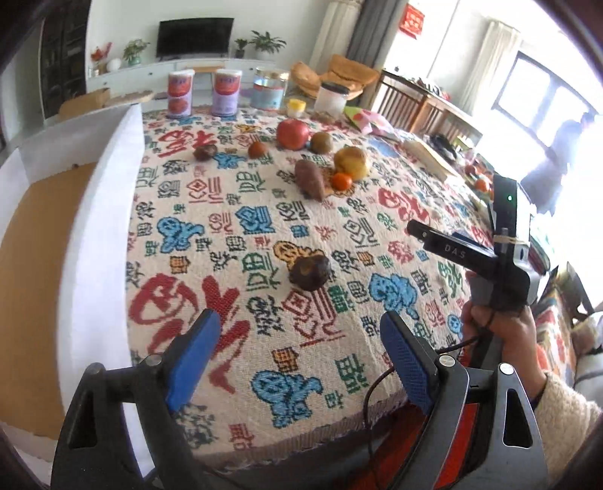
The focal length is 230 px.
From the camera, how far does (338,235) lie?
31.2cm

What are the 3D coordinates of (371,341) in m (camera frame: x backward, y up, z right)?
(-0.226, -0.098, 0.077)

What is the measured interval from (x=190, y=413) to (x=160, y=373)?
0.440 feet

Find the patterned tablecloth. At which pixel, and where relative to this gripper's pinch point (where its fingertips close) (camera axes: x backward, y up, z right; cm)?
(234, 226), offset (-14.9, 6.3, -7.9)

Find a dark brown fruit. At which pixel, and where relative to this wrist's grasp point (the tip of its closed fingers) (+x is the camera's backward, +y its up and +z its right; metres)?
(310, 272), offset (-0.108, 0.011, 0.013)

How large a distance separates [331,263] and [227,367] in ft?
0.54

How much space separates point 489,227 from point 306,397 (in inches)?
25.58

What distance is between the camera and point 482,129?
6.477ft

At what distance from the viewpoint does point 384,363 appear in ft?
0.70

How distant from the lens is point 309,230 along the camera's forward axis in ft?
1.00

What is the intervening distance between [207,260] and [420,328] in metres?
0.27

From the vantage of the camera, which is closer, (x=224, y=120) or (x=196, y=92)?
(x=224, y=120)

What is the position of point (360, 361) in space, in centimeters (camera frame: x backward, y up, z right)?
(-21.0, -11.3, 6.3)

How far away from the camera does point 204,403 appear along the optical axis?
0.504 ft

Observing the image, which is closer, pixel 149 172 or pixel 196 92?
pixel 149 172

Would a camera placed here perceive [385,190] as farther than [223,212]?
Yes

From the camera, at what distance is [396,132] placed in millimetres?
653

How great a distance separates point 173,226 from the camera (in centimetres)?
25.7

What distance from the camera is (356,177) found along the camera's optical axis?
0.39 metres
